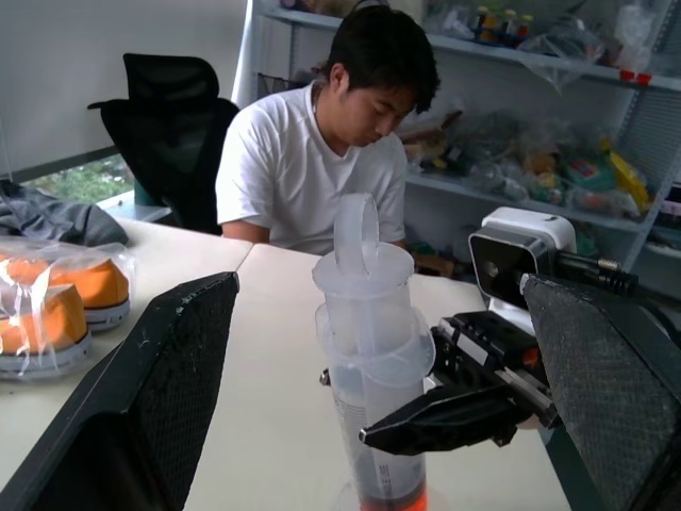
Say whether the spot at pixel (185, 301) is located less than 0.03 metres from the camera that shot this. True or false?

False

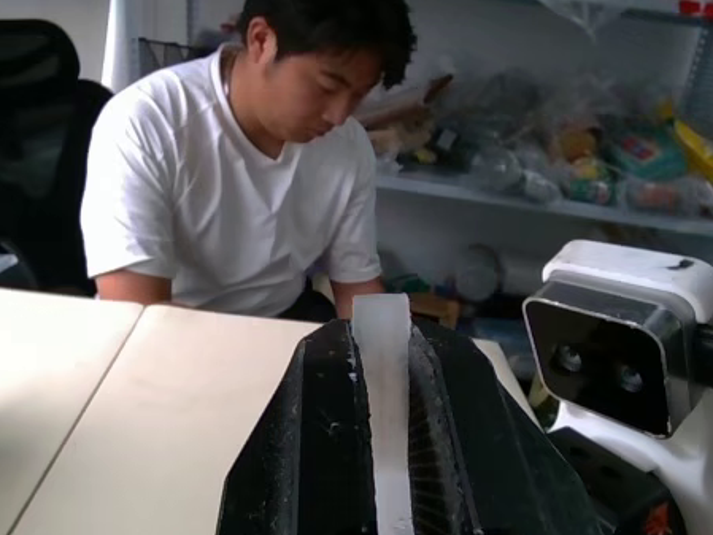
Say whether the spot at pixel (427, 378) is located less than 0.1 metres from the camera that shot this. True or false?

True

